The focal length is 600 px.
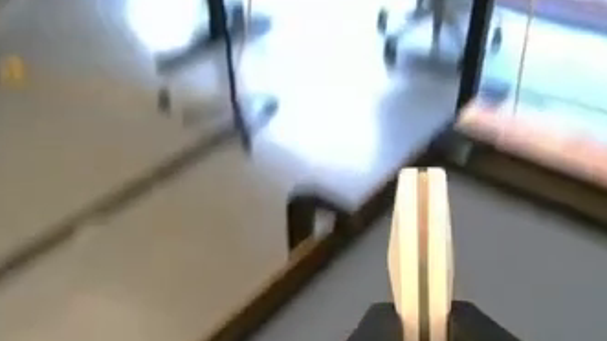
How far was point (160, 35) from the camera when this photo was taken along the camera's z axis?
10.551 ft

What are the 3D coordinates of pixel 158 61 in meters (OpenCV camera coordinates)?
(-0.683, -0.515, 2.980)

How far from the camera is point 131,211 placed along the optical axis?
203.8 cm

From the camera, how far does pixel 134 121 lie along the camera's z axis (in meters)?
2.523

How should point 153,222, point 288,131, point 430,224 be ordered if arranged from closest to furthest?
point 430,224 → point 153,222 → point 288,131

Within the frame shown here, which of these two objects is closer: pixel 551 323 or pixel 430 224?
pixel 430 224

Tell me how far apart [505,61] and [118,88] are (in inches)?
65.95

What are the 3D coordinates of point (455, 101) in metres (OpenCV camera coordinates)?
(0.661, -0.295, 2.549)

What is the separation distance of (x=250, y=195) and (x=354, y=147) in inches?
18.60

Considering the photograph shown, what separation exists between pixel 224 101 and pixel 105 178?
660mm

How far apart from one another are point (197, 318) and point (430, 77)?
161.6 centimetres

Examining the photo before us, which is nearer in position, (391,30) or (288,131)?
(288,131)

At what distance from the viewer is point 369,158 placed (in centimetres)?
224.7

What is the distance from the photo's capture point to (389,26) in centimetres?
274.6

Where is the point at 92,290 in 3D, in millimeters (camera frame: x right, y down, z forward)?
(-602, 348, 1746)

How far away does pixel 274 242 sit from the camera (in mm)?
1889

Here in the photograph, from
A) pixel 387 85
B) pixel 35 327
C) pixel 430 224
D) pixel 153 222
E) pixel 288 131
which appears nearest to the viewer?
pixel 430 224

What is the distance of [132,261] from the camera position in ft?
6.045

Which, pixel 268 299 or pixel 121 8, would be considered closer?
pixel 268 299

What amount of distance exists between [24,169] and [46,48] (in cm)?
107.3

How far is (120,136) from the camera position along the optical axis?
243.1 centimetres

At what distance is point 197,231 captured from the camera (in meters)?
1.946

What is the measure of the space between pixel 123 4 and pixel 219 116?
1424mm
